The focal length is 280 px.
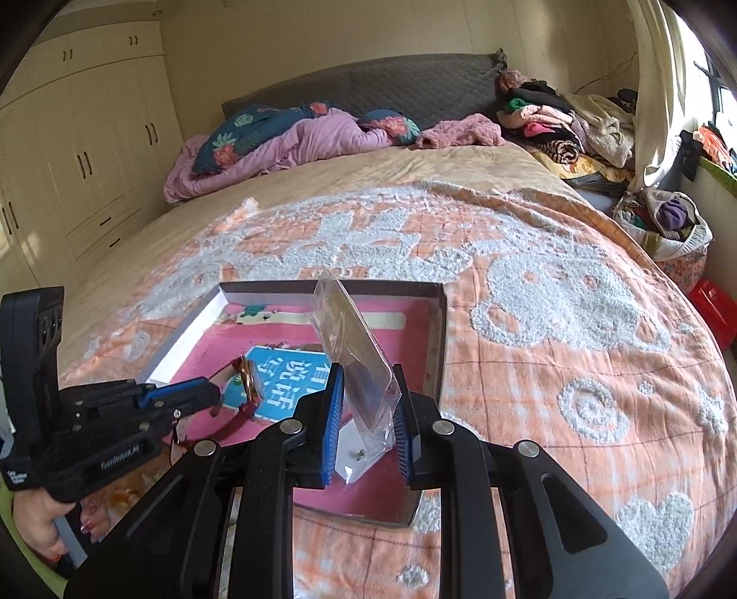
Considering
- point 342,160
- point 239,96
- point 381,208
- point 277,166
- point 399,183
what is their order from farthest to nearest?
point 239,96, point 277,166, point 342,160, point 399,183, point 381,208

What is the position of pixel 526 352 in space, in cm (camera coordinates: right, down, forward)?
(14.9, 4.6, 23.1)

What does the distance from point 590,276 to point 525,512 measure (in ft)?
1.220

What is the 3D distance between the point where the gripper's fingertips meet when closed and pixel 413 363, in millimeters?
130

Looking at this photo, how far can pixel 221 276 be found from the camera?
1.454 feet

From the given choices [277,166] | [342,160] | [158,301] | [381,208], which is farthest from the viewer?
[277,166]

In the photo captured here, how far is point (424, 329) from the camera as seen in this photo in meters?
0.282

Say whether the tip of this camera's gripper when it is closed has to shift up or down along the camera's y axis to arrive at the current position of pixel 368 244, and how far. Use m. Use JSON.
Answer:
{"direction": "up", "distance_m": 0.129}

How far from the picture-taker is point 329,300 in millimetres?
165

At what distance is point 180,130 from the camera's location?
198.8cm

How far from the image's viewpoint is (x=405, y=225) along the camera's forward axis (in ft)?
1.620

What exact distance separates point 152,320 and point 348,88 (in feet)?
6.229

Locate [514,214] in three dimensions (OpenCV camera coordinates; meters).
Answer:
(0.284, -0.168, 0.470)

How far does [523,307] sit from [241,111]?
1.713 metres

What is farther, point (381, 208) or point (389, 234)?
point (381, 208)

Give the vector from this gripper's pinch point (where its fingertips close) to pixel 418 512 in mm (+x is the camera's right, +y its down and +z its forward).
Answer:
(34, 103, 19)

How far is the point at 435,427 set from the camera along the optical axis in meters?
0.078

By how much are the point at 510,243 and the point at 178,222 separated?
1.185m

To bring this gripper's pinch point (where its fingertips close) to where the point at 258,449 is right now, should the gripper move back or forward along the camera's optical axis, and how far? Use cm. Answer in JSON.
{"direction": "back", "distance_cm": 6.3}

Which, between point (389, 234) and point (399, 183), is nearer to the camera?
point (389, 234)

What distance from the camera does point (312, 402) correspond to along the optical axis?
0.094m

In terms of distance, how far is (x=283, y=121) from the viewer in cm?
125.0

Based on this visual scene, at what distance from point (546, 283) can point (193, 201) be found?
5.381ft

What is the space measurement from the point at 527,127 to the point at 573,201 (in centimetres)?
102.0

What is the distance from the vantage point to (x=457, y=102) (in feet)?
4.631

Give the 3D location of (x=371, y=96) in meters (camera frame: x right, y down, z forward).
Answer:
(0.034, -1.376, 1.519)

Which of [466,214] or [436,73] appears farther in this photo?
[436,73]
